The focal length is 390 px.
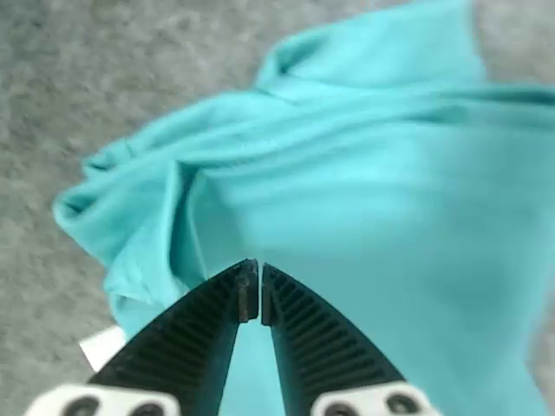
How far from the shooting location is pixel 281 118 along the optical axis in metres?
0.12

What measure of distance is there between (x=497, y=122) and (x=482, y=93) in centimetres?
1.1

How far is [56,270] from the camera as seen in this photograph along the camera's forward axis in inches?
5.88

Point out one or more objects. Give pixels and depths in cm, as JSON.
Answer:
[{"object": "teal shirt", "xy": [373, 209], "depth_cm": 13.5}]

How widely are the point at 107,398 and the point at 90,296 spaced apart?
0.09m

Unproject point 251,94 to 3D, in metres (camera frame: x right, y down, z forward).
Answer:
(-0.011, -0.035, 0.121)

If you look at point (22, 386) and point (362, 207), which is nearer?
point (362, 207)

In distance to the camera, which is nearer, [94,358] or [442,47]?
[442,47]

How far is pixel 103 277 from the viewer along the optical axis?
151mm

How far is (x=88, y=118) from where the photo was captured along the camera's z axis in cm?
13.0

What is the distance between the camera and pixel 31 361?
0.539 ft

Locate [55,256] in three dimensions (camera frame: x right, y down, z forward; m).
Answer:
(-0.087, 0.018, 0.147)

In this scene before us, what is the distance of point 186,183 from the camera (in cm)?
12.8

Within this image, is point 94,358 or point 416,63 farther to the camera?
point 94,358

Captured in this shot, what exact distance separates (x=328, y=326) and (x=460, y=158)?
72 millimetres

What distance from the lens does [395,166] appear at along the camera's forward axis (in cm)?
12.9

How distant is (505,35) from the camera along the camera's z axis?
0.415ft

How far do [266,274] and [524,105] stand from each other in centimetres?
9.9
